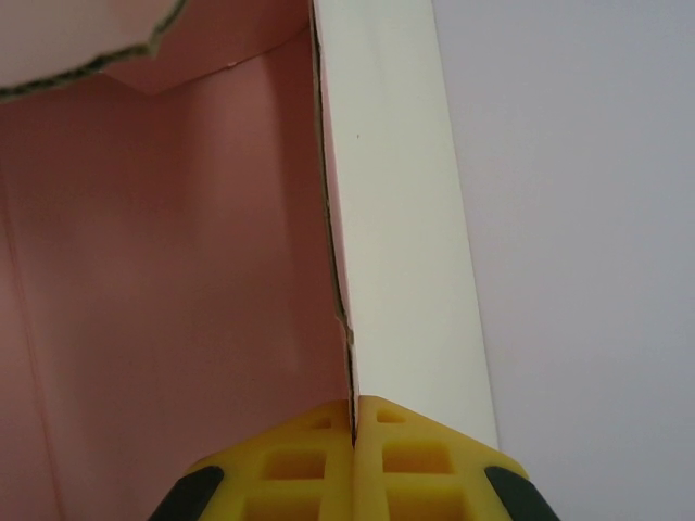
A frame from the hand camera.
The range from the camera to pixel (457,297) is 47.2 centimetres.
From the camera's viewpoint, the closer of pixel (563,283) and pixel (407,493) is pixel (407,493).
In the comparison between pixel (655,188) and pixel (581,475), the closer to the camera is pixel (655,188).
